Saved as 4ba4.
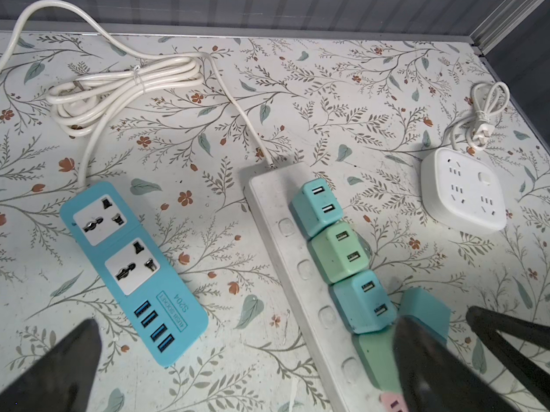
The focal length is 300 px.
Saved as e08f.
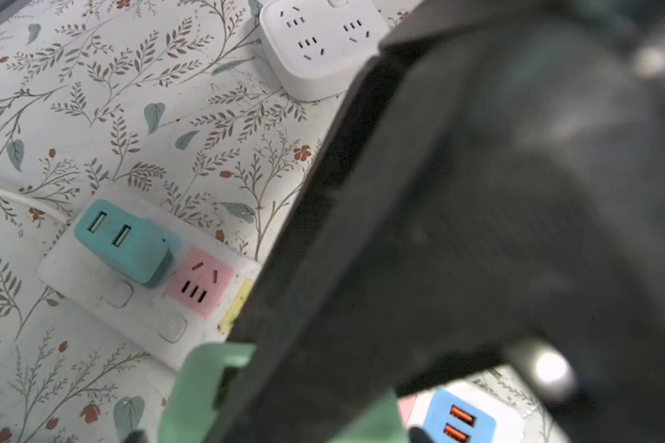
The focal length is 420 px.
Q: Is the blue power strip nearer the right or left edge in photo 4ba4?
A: Left
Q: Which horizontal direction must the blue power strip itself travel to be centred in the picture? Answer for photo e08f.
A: Left
